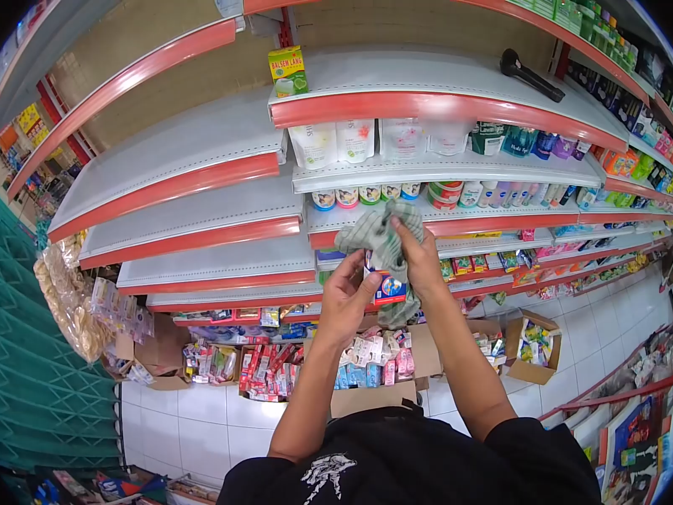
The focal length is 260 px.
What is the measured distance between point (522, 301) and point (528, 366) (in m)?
0.47

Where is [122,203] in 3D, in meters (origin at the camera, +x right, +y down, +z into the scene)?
(-0.480, -0.116, 0.425)

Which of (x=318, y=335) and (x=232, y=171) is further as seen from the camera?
(x=232, y=171)

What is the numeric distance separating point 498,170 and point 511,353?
1.10m

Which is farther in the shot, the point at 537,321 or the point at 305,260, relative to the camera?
the point at 537,321

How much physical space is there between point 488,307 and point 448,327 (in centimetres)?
127.4

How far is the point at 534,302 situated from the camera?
51.70 inches

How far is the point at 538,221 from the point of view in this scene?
66.7cm

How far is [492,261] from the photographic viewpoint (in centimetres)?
87.4

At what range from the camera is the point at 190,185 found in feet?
1.38

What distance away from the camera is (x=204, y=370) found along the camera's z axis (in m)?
1.18

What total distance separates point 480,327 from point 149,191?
1476mm

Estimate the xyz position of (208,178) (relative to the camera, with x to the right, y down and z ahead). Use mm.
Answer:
(-234, -138, 419)

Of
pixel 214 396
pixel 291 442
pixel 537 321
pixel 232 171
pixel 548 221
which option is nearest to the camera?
pixel 291 442

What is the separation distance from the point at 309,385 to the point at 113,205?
1.882 feet

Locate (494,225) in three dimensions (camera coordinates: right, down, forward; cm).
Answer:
(50.2, -9.1, 71.2)

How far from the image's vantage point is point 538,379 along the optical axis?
0.95m

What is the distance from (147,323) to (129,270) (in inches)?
12.22

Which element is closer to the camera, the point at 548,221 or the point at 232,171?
the point at 232,171

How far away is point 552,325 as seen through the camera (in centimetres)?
109.8

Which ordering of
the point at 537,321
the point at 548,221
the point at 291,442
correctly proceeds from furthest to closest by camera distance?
1. the point at 537,321
2. the point at 548,221
3. the point at 291,442

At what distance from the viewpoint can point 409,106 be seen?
1.205 ft

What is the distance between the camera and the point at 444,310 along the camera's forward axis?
0.31 meters
